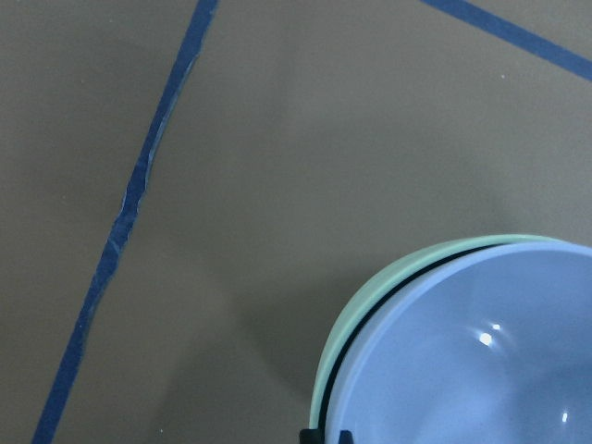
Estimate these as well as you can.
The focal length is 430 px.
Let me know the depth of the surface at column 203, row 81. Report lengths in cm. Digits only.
21.4
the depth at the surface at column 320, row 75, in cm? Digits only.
21.8
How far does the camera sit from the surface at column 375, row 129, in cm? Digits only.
22.2
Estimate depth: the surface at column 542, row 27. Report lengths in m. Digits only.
0.226
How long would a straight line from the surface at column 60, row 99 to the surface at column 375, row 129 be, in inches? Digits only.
6.2
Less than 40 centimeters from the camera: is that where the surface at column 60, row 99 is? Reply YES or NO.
YES
